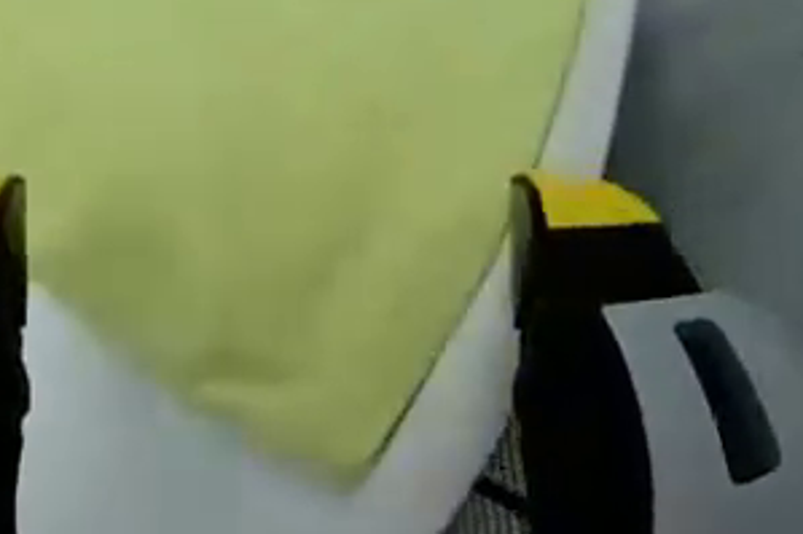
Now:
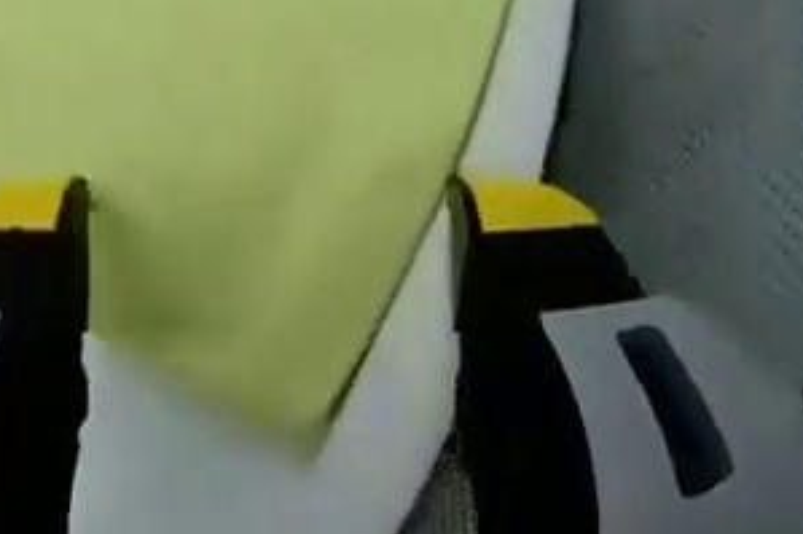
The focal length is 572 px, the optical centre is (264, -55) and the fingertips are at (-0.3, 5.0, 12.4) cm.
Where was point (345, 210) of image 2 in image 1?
[398, 253]
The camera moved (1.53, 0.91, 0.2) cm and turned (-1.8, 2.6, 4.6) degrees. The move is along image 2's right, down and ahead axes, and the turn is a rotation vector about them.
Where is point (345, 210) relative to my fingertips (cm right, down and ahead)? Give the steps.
In image 1: (398, 253)
Lens distortion: too large to triangulate
Depth ~ 13.0 cm
Right of the camera ~ 2.0 cm
Down from the camera ~ 6.6 cm
Offset = (right, down, depth) - fingertips = (2.0, 6.6, 13.0) - (-0.3, 5.0, 12.4) = (2.3, 1.6, 0.6) cm
Between the fingers? maybe
